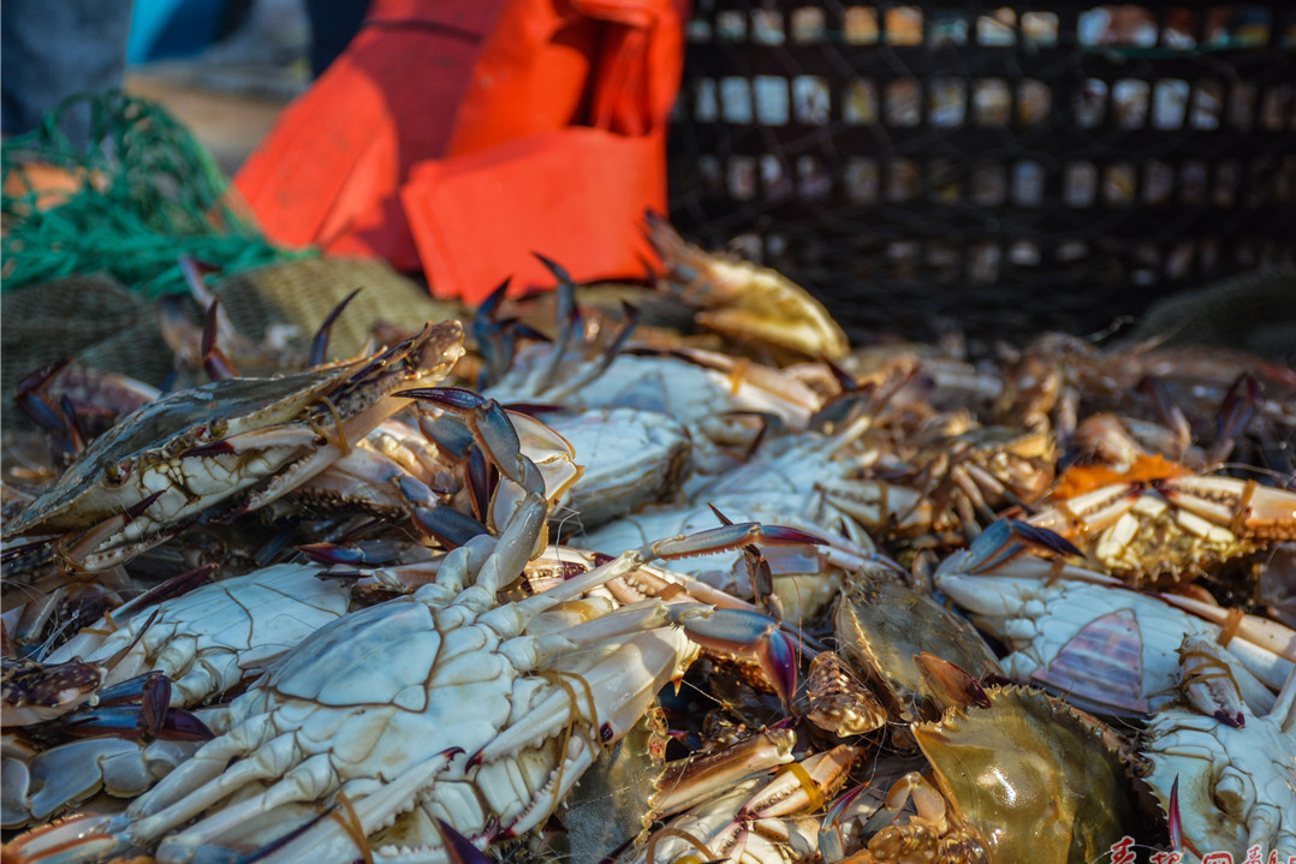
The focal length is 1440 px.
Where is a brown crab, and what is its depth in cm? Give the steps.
Location: (1010, 799)
Endpoints: (868, 826), (1125, 780)
Size in pixels = √((1125 − 868)² + (826 − 780)²) = 261 px
Physical size ≈ 8.4 cm
Depth = focal length × physical size ÷ size in pixels = 1440 × 8.4 ÷ 261 = 46.3 cm
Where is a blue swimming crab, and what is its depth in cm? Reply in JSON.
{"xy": [428, 705], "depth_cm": 42.5}
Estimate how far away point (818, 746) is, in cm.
48.9
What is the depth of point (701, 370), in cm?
66.2
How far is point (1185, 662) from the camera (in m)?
0.515
